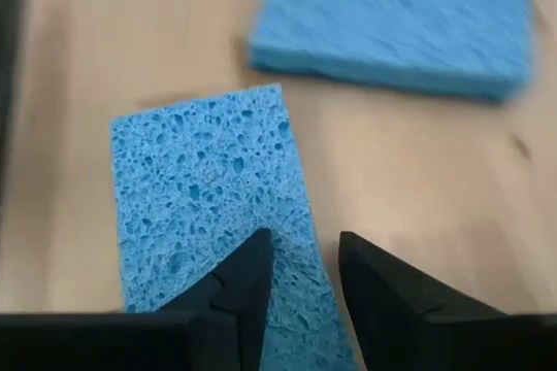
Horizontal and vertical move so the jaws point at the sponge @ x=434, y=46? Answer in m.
0.059 to the right, then 0.063 up
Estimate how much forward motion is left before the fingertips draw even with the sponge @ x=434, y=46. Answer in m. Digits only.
0.058
